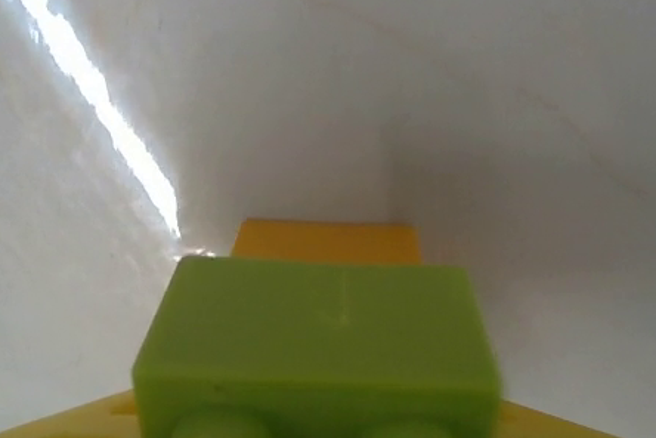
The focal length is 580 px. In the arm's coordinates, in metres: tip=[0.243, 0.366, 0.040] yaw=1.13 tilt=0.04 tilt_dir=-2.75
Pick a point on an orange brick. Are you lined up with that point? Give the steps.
Orange brick: pixel (328, 238)
Going straight down, the gripper lands at: (314, 313)
Gap right in the picture: about 0.003 m
Gap up in the picture: about 0.020 m
Picture right, in the arm's axes = (cos(yaw), sin(yaw)) = (cos(1.13), sin(1.13)) = (0.427, 0.904)
Picture up, in the arm's axes = (-sin(yaw), cos(yaw)) = (-0.904, 0.427)
Move = gap right * picture right + gap up * picture up = 0.003 * (0.427, 0.904) + 0.020 * (-0.904, 0.427) = (-0.017, 0.011) m
Target = tip + move = (0.243, 0.366) + (-0.017, 0.011) = (0.226, 0.377) m
Distance to move = sqrt((-0.017)^2 + 0.011^2) = 0.02025 m
Lined up (within 0.02 m)? 0.02025 >= 0.02, so no
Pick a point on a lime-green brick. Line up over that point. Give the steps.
Lime-green brick: pixel (321, 352)
Going straight down, the gripper lands at: (314, 313)
Gap right in the picture: about 0.002 m
Gap up in the picture: about 0.032 m (measured in the arm's xy plane; from this camera angle, the point appears below the landing spot)
Picture right, in the arm's axes = (cos(yaw), sin(yaw)) = (cos(1.13), sin(1.13)) = (0.427, 0.904)
Picture up, in the arm's axes = (-sin(yaw), cos(yaw)) = (-0.904, 0.427)
Move = gap right * picture right + gap up * picture up = 0.002 * (0.427, 0.904) + 0.032 * (-0.904, 0.427) = (-0.028, 0.015) m
Target = tip + move = (0.243, 0.366) + (-0.028, 0.015) = (0.215, 0.381) m
Distance to move = sqrt((-0.028)^2 + 0.015^2) = 0.032 m
Lined up before the move (within 0.02 m)? 0.032 >= 0.02, so no
